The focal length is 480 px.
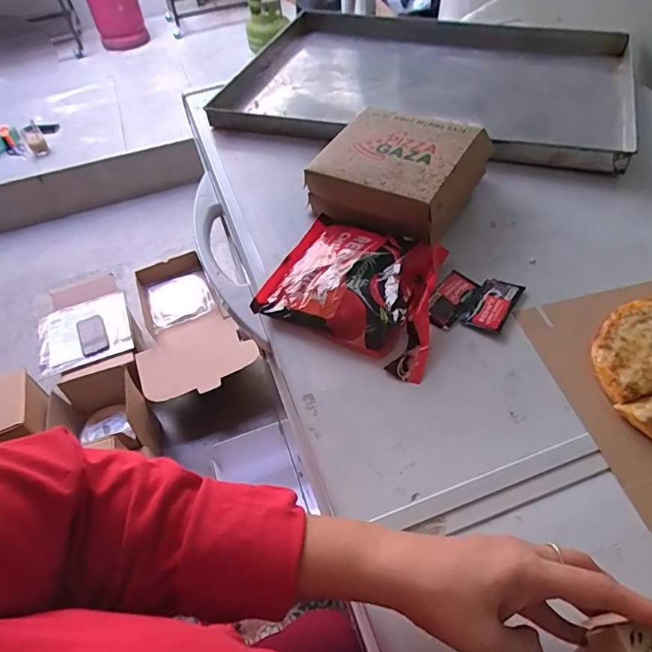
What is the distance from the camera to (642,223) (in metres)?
0.535

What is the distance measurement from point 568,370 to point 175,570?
345 mm

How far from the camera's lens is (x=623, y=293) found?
47.4 cm

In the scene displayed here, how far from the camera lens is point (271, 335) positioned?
497mm

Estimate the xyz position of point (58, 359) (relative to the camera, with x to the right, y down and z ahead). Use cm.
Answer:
(-85.4, 10.8, 153.1)

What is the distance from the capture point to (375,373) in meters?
0.435

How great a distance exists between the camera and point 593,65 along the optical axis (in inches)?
31.46

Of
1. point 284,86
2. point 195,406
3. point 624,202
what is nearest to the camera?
point 624,202

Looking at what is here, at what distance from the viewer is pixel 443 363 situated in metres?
0.436

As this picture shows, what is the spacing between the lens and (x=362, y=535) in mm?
287

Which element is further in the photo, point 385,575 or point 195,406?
point 195,406

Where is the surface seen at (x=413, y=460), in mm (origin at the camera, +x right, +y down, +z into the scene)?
(70, 107, 383)

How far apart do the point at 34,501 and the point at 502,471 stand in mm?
311

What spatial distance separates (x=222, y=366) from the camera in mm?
1432

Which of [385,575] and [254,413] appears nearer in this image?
[385,575]

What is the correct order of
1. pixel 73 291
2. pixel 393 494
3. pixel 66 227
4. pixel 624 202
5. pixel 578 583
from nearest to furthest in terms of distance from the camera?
pixel 578 583
pixel 393 494
pixel 624 202
pixel 73 291
pixel 66 227

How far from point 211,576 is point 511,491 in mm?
223

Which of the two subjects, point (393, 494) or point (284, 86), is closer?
point (393, 494)

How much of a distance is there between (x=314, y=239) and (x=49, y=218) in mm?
2316

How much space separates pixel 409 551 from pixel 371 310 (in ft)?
0.728

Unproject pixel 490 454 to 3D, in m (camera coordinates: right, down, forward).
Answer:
(0.130, 0.102, 0.378)

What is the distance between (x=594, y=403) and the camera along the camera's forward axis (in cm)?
39.5

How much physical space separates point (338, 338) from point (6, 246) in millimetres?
2195
